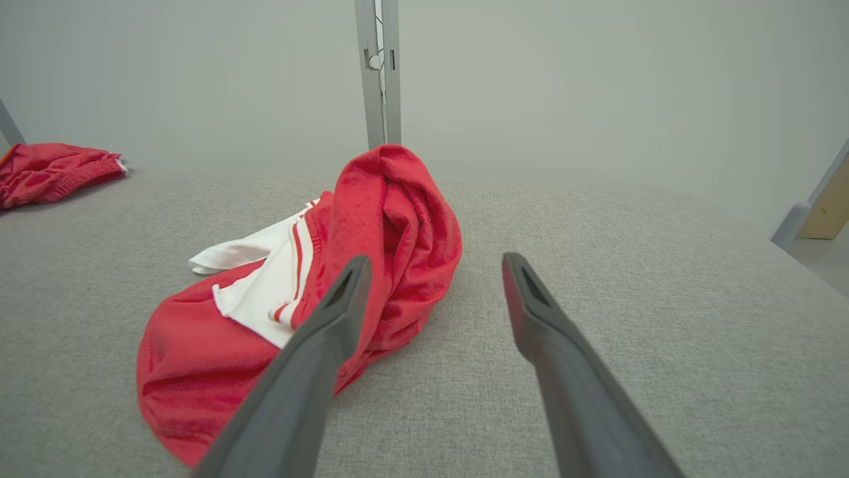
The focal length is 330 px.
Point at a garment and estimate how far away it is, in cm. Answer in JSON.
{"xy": [222, 326], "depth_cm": 19.2}
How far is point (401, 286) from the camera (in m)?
0.198
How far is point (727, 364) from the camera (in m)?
0.211
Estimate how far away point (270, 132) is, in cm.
75.6
